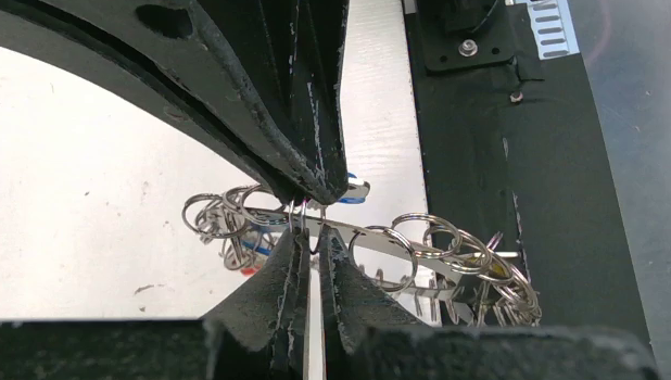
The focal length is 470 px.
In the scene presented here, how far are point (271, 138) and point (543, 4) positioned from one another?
35.5cm

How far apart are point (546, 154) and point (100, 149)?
376 mm

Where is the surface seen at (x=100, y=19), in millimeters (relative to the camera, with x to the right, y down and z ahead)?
(-36, -26, 70)

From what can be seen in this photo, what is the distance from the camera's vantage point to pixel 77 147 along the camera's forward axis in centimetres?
42.5

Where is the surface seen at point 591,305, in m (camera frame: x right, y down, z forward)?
(0.171, 0.077, 0.320)

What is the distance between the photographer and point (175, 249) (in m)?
0.38

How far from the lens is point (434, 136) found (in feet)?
1.21

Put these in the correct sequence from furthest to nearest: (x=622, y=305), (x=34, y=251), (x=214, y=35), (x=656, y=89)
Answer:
(x=34, y=251) → (x=656, y=89) → (x=622, y=305) → (x=214, y=35)

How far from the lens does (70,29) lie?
0.243 feet

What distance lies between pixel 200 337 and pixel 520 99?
36.7cm

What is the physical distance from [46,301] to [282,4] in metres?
0.39

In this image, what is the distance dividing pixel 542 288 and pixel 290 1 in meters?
0.29

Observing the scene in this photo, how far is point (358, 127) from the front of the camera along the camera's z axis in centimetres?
38.2

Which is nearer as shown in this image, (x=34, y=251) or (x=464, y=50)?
(x=464, y=50)

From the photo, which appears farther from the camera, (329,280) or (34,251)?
(34,251)

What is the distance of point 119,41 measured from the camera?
7.9 centimetres

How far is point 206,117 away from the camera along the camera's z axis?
0.10 metres

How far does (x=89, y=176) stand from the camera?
41.4cm

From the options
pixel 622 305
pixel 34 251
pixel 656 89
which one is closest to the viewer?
pixel 622 305

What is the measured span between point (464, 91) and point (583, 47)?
9.7 centimetres

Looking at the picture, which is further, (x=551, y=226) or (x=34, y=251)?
(x=34, y=251)

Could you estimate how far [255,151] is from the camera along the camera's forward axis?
11.3cm

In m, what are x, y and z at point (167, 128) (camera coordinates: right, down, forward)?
(-0.149, -0.054, 0.412)
